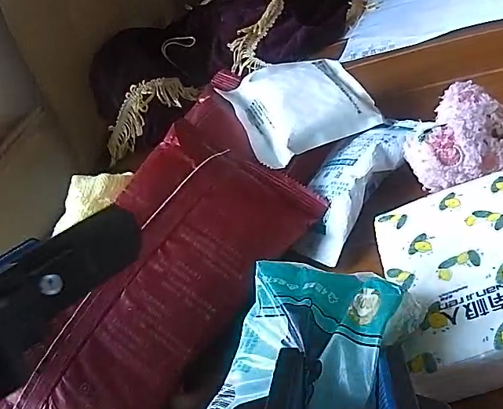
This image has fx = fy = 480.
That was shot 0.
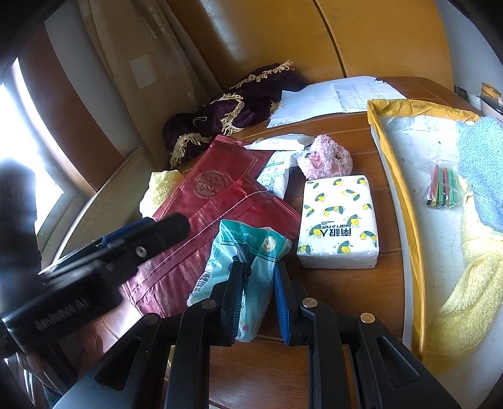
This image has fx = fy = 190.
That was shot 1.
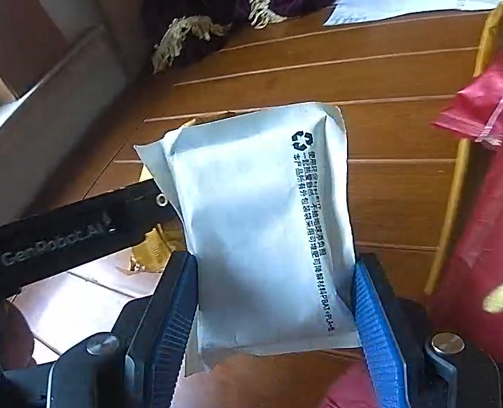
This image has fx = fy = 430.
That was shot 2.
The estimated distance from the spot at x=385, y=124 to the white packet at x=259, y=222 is 21 cm.
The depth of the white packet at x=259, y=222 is 12 cm.
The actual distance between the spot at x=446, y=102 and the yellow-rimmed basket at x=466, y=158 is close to 12 cm.
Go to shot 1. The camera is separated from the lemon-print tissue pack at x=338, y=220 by 12 cm.
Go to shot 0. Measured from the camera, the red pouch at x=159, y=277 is 19 cm away.
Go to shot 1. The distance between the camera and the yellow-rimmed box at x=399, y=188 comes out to 10 cm.
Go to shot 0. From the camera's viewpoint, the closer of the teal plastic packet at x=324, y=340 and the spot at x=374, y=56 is the teal plastic packet at x=324, y=340.
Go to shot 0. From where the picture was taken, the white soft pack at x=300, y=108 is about 24 cm away.
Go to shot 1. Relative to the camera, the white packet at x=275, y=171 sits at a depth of 20 cm.
